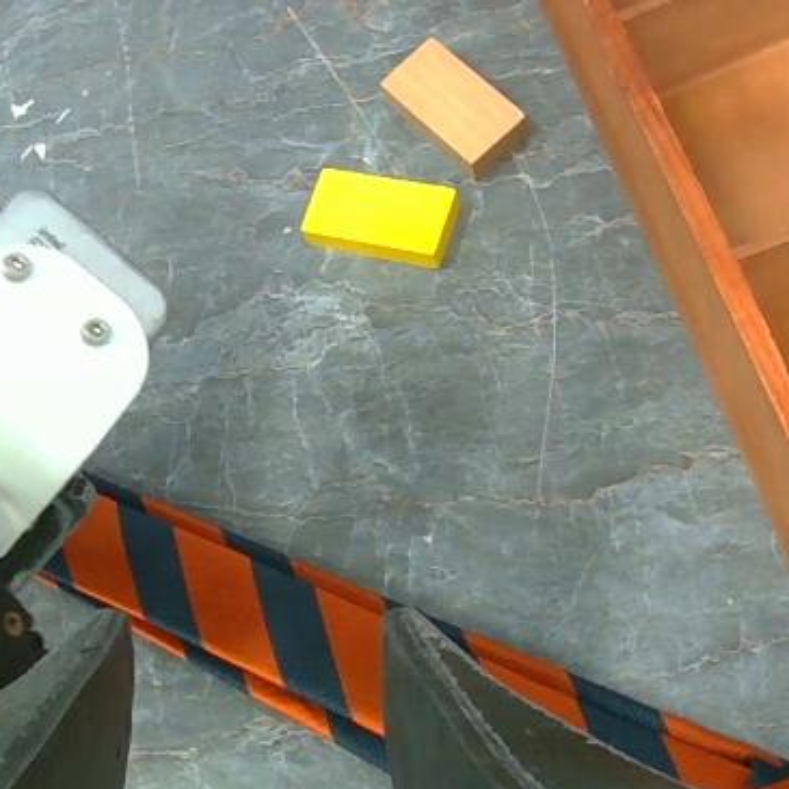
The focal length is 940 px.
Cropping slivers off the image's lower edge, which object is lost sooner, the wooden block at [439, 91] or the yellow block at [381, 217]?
The yellow block.
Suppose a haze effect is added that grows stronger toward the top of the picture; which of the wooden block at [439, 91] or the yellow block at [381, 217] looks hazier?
The wooden block.
